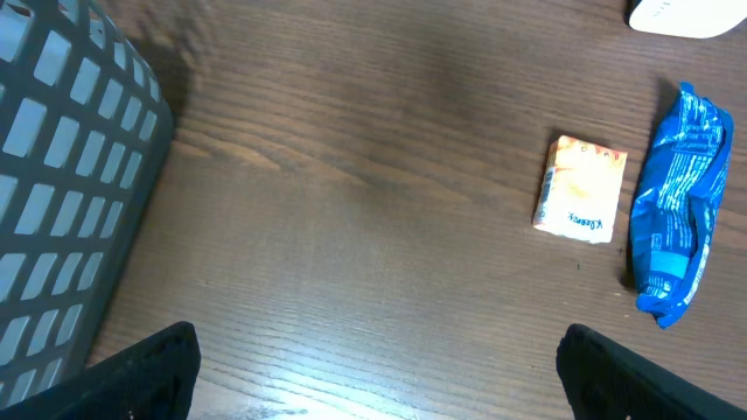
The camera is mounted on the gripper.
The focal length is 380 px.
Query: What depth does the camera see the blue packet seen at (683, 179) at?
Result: ~30.1 cm
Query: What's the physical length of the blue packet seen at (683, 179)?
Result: ~17.5 cm
